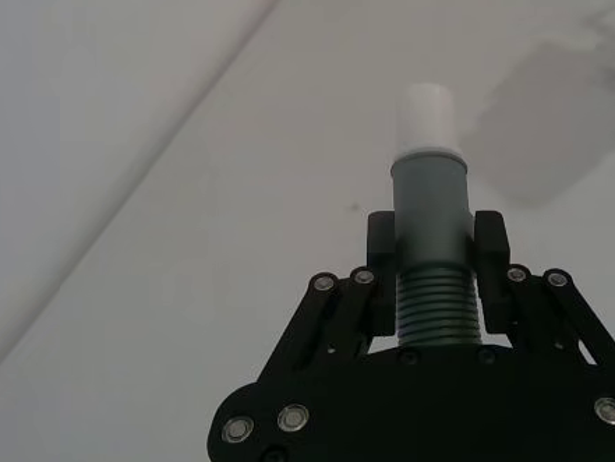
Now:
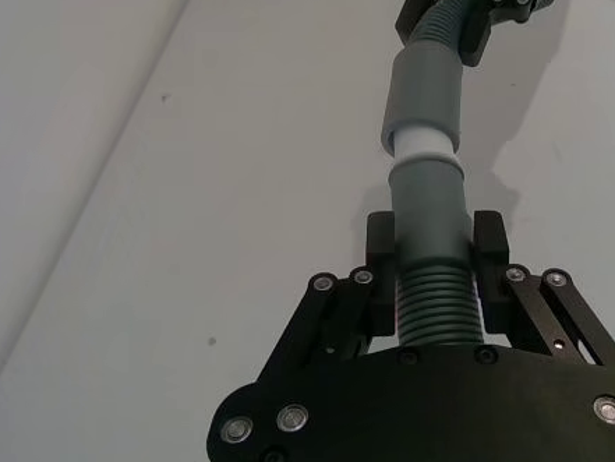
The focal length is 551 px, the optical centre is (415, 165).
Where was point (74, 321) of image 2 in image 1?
[239, 150]
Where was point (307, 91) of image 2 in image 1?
out of view
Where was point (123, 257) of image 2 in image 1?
[293, 104]
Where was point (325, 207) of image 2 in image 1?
[507, 118]
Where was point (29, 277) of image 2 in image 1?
[206, 95]
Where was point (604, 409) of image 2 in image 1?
on the gripper
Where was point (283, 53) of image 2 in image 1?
out of view
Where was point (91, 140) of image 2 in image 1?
out of view
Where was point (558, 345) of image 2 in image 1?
on the gripper
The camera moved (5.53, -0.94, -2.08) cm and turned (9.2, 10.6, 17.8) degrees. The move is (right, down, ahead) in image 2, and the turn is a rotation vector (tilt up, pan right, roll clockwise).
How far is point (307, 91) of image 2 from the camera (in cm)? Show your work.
In image 1: out of view, so can't triangulate
Depth ≈ 50.5 cm
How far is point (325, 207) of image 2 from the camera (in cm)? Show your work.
In image 1: (507, 118)
Lens distortion: small
Without the rotation = (507, 118) rotated by (-9.2, -10.6, -17.8) degrees = (401, 196)
Parallax in x = 401 − 325 = 76 px
Pixels from centre = 401 − 415 = -14 px
Depth = (focal length × move right − pixels from centre × move ahead) / parallax = (551 × 5.53 − (-14) × (-2.08)) / 76 = (3047.03 − 29.12) / 76 = 3017.91 / 76 = 39.7 cm
